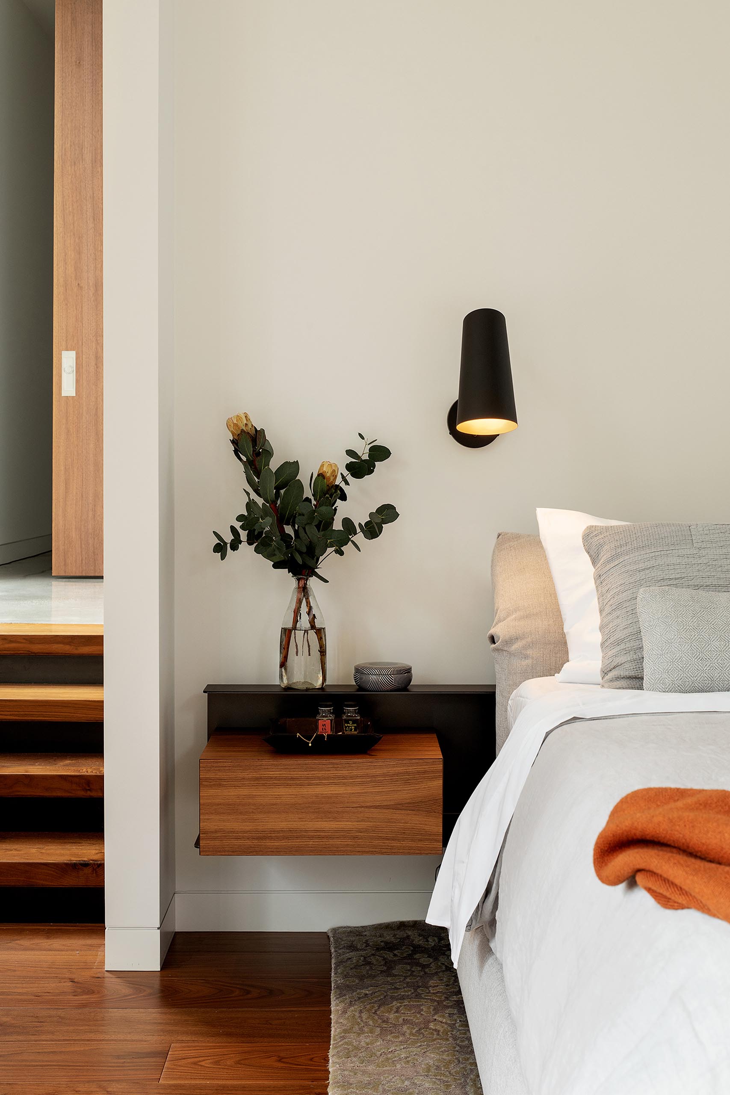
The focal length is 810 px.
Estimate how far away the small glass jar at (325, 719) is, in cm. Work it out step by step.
Opposite edges: (325, 702), (326, 737)
True span: about 8.8 cm
Apparent span = sqrt((326 - 325)^2 + (737 - 702)^2) = 35 px
Distance = focal length * true span / apparent span = 810 * 8.8 / 35 = 203.7 cm
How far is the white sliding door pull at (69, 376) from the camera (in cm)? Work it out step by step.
Opposite edges: (68, 350), (68, 396)
True span: about 22.2 cm
Apparent span = 396 - 350 = 46 px
Distance = focal length * true span / apparent span = 810 * 22.2 / 46 = 390.9 cm
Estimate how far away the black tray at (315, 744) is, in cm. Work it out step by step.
Opposite edges: (263, 738), (380, 739)
True span: about 29.2 cm
Apparent span = sqrt((380 - 263)^2 + (739 - 738)^2) = 117 px
Distance = focal length * true span / apparent span = 810 * 29.2 / 117 = 202.2 cm
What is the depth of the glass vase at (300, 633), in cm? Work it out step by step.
Opposite edges: (304, 576), (301, 689)
True span: about 30.4 cm
Apparent span = sqrt((304 - 301)^2 + (689 - 576)^2) = 113 px
Distance = focal length * true span / apparent span = 810 * 30.4 / 113 = 217.9 cm
